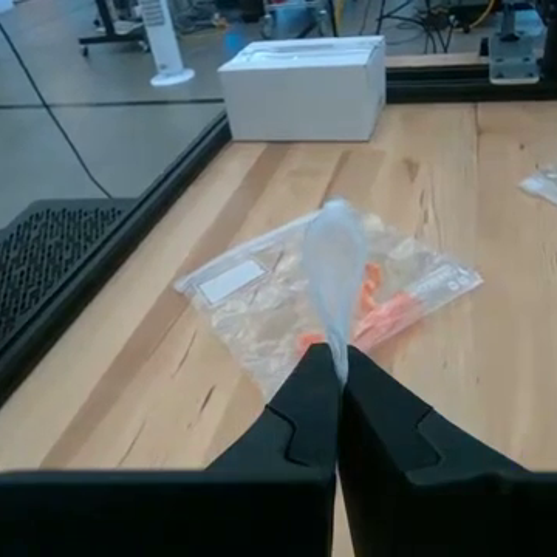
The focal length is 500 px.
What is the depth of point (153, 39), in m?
3.044
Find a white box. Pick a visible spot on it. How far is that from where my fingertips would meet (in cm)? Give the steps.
Where the fingertips would meet: pixel (338, 371), depth ≈ 11.0 cm
White box: pixel (304, 85), depth ≈ 50.1 cm
Ahead = object depth − fingertip depth = 50.1 − 11.0 = 39.1 cm
Right of the fingertips ≈ 0.2 cm
Down from the fingertips ≈ -21.7 cm
Total distance = √(ahead² + right² + down²) = √(39.1² + 0.2² + (-21.7)²) = 44.7 cm
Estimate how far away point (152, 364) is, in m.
0.318
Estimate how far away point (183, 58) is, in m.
3.522
